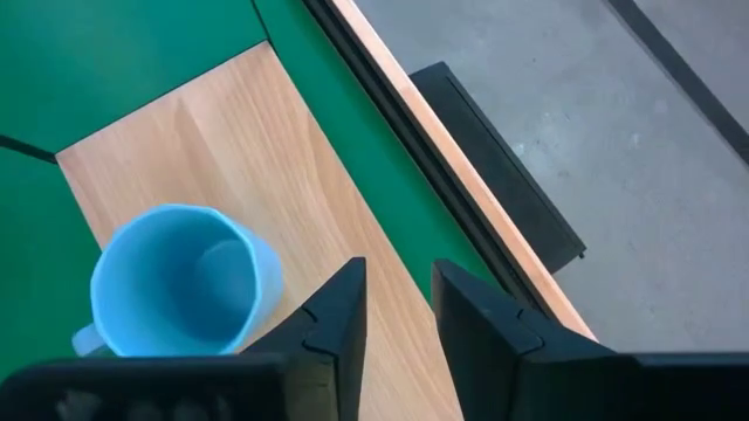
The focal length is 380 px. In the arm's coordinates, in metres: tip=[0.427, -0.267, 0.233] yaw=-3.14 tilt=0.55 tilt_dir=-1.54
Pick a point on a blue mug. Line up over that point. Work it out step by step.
Blue mug: at (176, 281)
Where the gripper would land: (392, 282)
Error right in the picture: about -0.149 m
Error up in the picture: about -0.001 m
Picture right, in the arm's axes = (cos(yaw), sin(yaw)) = (cos(-3.14), sin(-3.14)) = (-1.000, -0.002)
Picture up, in the arm's axes = (-sin(yaw), cos(yaw)) = (0.002, -1.000)
Move = error right * picture right + error up * picture up = -0.149 * (-1.000, -0.002) + (-0.001) * (0.002, -1.000) = (0.149, 0.001) m
Goal = tip + move = (0.427, -0.267) + (0.149, 0.001) = (0.576, -0.266) m
Distance to move = sqrt(0.149^2 + 0.001^2) = 0.149 m
Already lined up (within 0.02 m)? 0.149 >= 0.02, so no
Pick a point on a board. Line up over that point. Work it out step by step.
Board: at (222, 129)
Where the gripper would land: (392, 282)
Error right in the picture: about -0.136 m
Error up in the picture: about 0.121 m
Picture right, in the arm's axes = (cos(yaw), sin(yaw)) = (cos(-3.14), sin(-3.14)) = (-1.000, -0.002)
Picture up, in the arm's axes = (-sin(yaw), cos(yaw)) = (0.002, -1.000)
Move = error right * picture right + error up * picture up = -0.136 * (-1.000, -0.002) + 0.121 * (0.002, -1.000) = (0.136, -0.121) m
Goal = tip + move = (0.427, -0.267) + (0.136, -0.121) = (0.563, -0.388) m
Distance to move = sqrt(0.136^2 + (-0.121)^2) = 0.182 m
Already lined up (within 0.02 m)? 0.182 >= 0.02, so no
